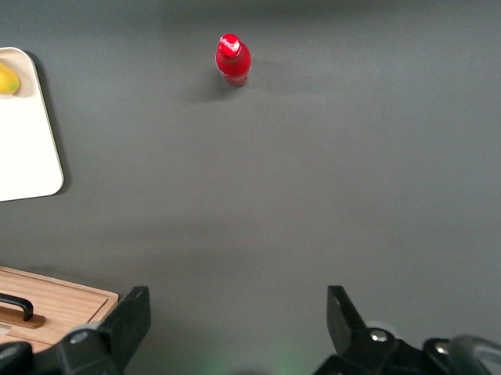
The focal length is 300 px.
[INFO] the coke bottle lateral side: Left
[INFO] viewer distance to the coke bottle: 0.386m
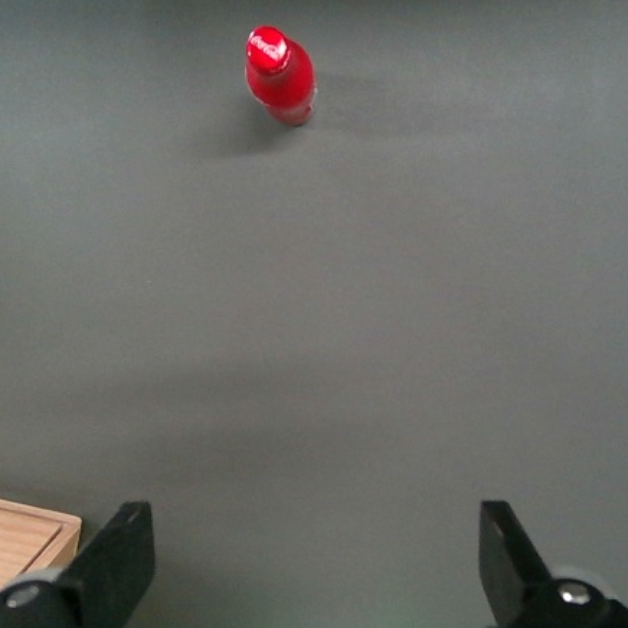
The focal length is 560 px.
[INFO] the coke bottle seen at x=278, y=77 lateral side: Left
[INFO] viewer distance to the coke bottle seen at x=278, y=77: 0.374m
